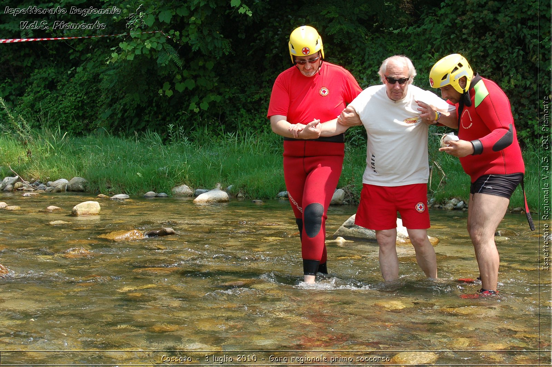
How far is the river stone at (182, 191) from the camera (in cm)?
1052.3
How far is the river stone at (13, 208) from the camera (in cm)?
859.4
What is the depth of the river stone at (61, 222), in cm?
740.6
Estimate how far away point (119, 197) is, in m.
9.992
